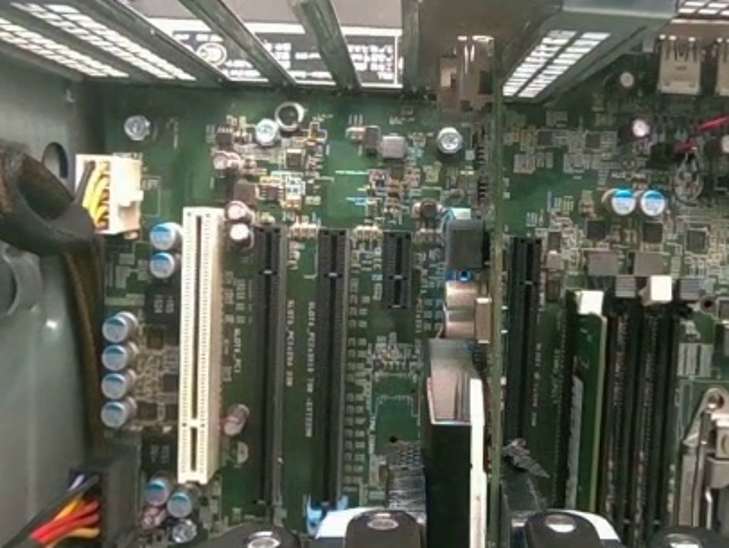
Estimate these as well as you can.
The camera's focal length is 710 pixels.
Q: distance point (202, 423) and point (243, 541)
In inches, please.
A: Looks like 5.0in.
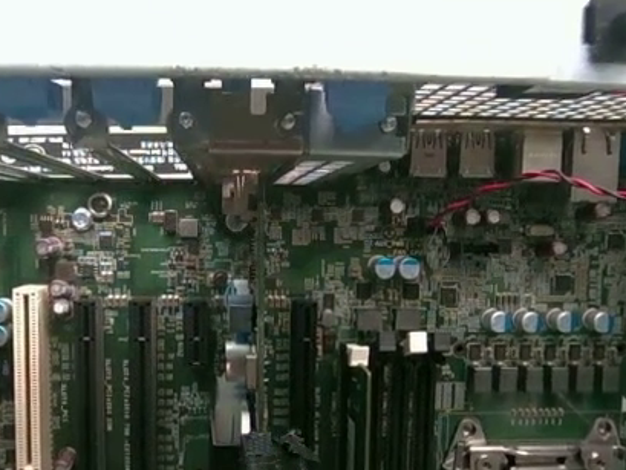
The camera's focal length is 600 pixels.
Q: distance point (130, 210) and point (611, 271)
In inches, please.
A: Looks like 7.5in.
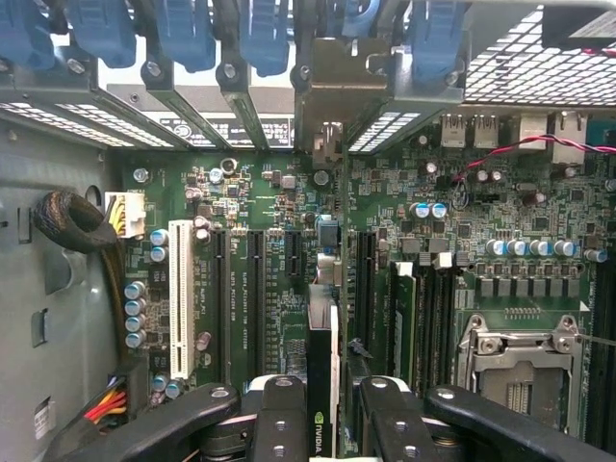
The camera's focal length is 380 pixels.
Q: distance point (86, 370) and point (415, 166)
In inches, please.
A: Looks like 8.0in.
